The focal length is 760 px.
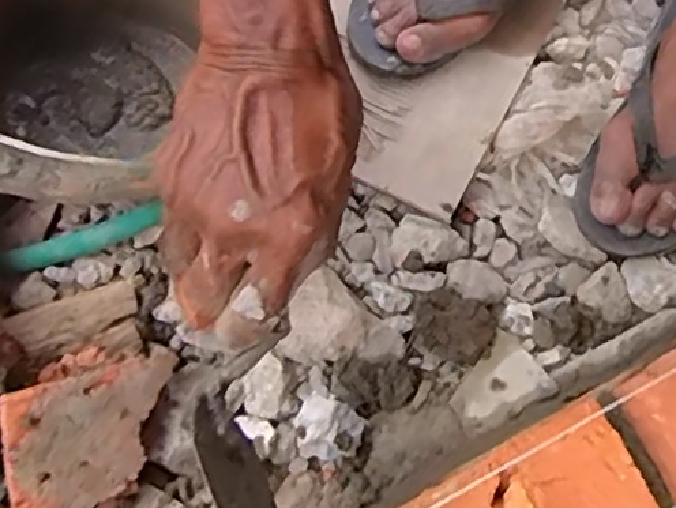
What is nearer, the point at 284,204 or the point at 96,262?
the point at 284,204

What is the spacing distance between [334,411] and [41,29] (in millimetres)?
345

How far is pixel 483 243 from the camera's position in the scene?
59.7 centimetres

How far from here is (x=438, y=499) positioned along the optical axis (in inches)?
15.28

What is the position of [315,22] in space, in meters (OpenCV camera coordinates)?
(-0.009, -0.096, 0.311)

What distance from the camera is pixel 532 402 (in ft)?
1.71

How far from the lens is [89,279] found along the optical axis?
591mm

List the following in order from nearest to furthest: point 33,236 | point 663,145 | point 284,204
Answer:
1. point 284,204
2. point 663,145
3. point 33,236

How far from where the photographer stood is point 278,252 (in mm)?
310

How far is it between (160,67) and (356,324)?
0.847ft

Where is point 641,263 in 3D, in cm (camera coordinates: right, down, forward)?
(23.6, 0.8, 57.9)

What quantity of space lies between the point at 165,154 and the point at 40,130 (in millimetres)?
300

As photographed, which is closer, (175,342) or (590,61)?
(175,342)

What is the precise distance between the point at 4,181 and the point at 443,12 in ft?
1.14

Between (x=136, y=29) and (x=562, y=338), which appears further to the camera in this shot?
(x=136, y=29)

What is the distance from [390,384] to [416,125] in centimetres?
20.1

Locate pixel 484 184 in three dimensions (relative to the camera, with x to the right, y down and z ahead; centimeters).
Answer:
(11.8, -5.6, 60.1)

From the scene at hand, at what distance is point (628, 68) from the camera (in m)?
0.63

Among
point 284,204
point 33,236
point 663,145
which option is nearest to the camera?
point 284,204

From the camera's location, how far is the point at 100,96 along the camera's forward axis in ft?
1.95

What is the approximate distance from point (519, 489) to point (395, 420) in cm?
17.1

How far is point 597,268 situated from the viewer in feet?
1.94

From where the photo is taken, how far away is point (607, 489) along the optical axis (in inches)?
15.18
